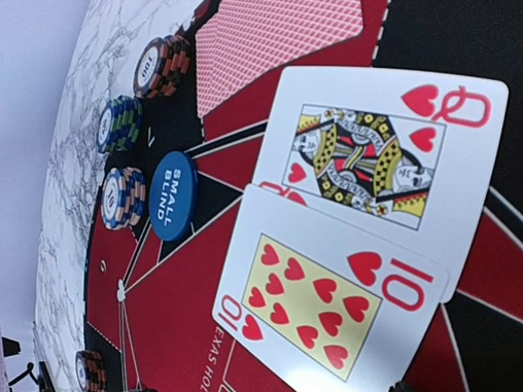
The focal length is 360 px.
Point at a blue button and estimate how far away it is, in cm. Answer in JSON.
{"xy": [172, 194], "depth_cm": 18.3}
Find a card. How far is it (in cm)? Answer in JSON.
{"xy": [325, 299], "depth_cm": 11.6}
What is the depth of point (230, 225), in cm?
15.3
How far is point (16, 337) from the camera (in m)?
0.603
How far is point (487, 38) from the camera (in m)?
0.080
